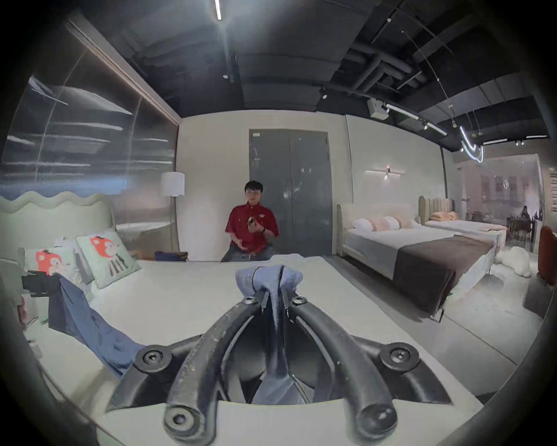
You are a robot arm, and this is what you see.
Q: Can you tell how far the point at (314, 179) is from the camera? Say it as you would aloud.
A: two hundred eighty centimetres
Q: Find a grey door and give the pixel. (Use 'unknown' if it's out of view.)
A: (289, 187)
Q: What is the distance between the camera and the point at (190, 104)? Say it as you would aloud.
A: two hundred forty-six centimetres
